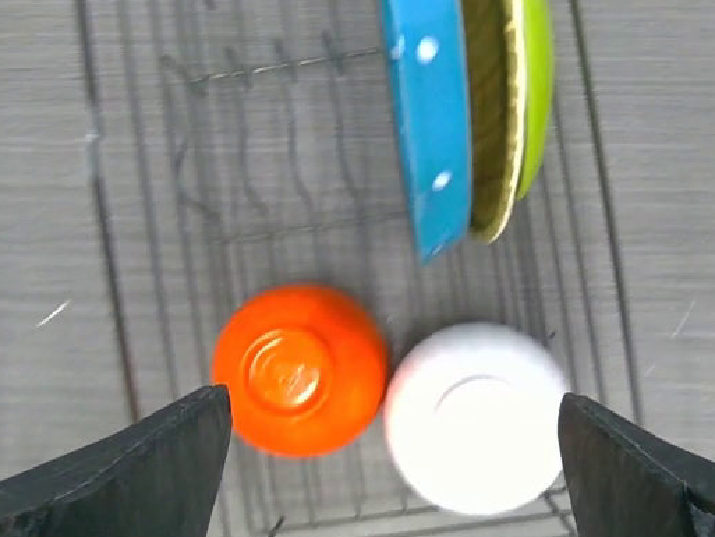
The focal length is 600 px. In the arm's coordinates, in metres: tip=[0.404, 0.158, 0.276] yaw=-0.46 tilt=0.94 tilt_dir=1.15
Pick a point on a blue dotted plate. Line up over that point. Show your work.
Blue dotted plate: pixel (429, 145)
Where the gripper would land: (413, 385)
Error right in the image ≈ 0.009 m
Error up in the image ≈ 0.098 m
Image right, in the arm's axes = (cos(yaw), sin(yaw)) = (cos(-0.46), sin(-0.46)) = (0.896, -0.444)
Image up, in the arm's axes = (-sin(yaw), cos(yaw)) = (0.444, 0.896)
Move = error right * image right + error up * image up = 0.009 * (0.896, -0.444) + 0.098 * (0.444, 0.896) = (0.052, 0.084) m
Goal = tip + move = (0.404, 0.158) + (0.052, 0.084) = (0.456, 0.242) m
Length of the move = sqrt(0.052^2 + 0.084^2) = 0.099 m
Lined up before moving (within 0.02 m)? 0.099 >= 0.02, so no
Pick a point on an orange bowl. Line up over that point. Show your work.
Orange bowl: pixel (301, 361)
Where the gripper would land: (413, 385)
Error right in the image ≈ -0.061 m
Error up in the image ≈ 0.012 m
Image right, in the arm's axes = (cos(yaw), sin(yaw)) = (cos(-0.46), sin(-0.46)) = (0.896, -0.444)
Image up, in the arm's axes = (-sin(yaw), cos(yaw)) = (0.444, 0.896)
Move = error right * image right + error up * image up = -0.061 * (0.896, -0.444) + 0.012 * (0.444, 0.896) = (-0.049, 0.038) m
Goal = tip + move = (0.404, 0.158) + (-0.049, 0.038) = (0.355, 0.196) m
Length of the move = sqrt((-0.049)^2 + 0.038^2) = 0.062 m
Lined up before moving (within 0.02 m)? 0.062 >= 0.02, so no
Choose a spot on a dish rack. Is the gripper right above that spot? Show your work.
Dish rack: pixel (244, 173)
Where the gripper would land: (413, 385)
Error right in the image ≈ -0.120 m
Error up in the image ≈ 0.144 m
Image right, in the arm's axes = (cos(yaw), sin(yaw)) = (cos(-0.46), sin(-0.46)) = (0.896, -0.444)
Image up, in the arm's axes = (-sin(yaw), cos(yaw)) = (0.444, 0.896)
Move = error right * image right + error up * image up = -0.120 * (0.896, -0.444) + 0.144 * (0.444, 0.896) = (-0.044, 0.182) m
Goal = tip + move = (0.404, 0.158) + (-0.044, 0.182) = (0.360, 0.340) m
Length of the move = sqrt((-0.044)^2 + 0.182^2) = 0.187 m
Lined up (within 0.02 m)? 0.187 >= 0.02, so no
